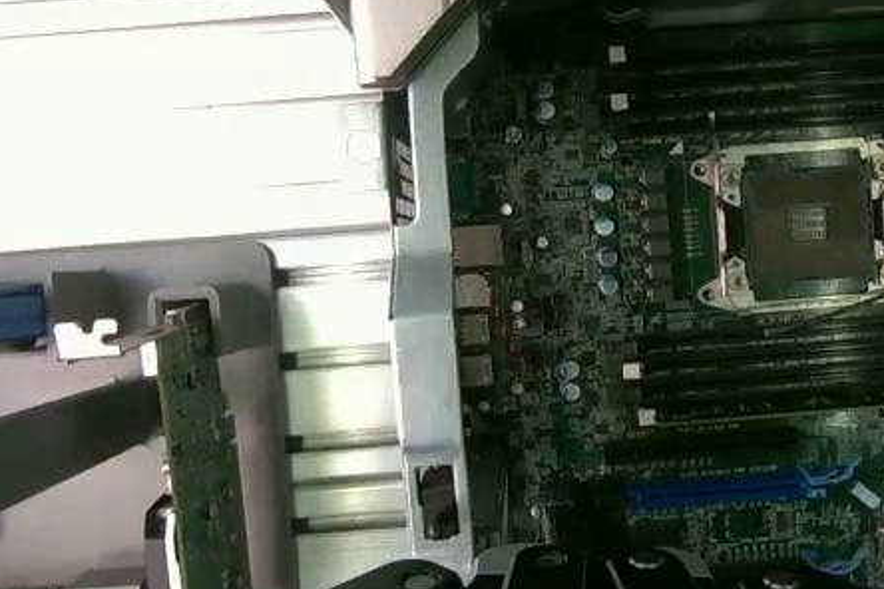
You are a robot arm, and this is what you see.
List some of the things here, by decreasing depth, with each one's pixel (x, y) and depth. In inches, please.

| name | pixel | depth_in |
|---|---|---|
| blue plastic part | [845, 568] | 13.9 |
| blue plastic part | [801, 482] | 13.8 |
| black plastic part | [399, 160] | 8.6 |
| black plastic part | [435, 486] | 8.1 |

